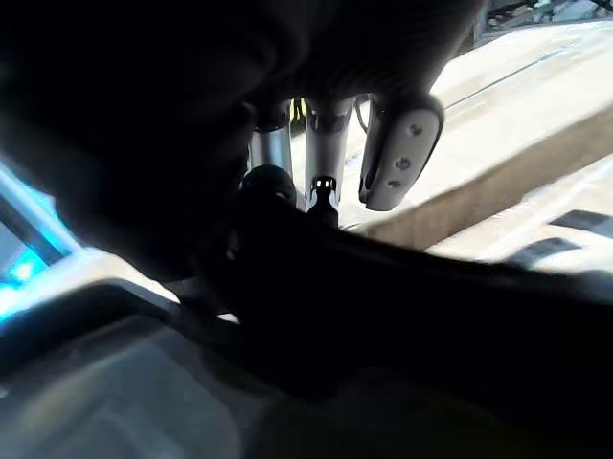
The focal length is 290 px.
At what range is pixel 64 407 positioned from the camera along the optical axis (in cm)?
13.8

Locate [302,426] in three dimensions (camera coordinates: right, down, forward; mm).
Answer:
(1, 46, 72)

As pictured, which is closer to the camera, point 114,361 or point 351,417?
point 351,417

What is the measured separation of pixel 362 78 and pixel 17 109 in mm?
60

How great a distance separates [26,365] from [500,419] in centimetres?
22.1

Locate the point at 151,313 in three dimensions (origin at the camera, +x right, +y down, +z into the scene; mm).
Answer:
(-78, 38, 153)

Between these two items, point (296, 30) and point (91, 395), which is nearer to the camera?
point (296, 30)

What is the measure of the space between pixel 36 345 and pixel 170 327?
3.12 inches

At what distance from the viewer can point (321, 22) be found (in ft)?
0.159

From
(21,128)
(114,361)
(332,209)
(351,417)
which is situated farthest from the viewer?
(114,361)

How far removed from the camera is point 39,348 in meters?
0.159

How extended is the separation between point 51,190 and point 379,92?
76 millimetres

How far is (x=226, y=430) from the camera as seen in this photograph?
0.266ft

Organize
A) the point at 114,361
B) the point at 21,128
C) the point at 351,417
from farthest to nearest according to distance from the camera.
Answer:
1. the point at 114,361
2. the point at 351,417
3. the point at 21,128

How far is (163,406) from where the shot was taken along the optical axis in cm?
12.0

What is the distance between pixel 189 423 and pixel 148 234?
6.8 cm

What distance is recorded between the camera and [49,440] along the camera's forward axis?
0.124 m

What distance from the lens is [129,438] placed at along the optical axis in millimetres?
96

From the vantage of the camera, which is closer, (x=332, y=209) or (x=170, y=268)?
(x=170, y=268)

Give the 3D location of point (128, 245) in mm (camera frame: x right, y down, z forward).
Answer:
(-36, 1, 61)

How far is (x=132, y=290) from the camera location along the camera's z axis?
5.71 inches

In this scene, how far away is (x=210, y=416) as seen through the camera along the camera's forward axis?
89 millimetres

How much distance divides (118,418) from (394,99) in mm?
139
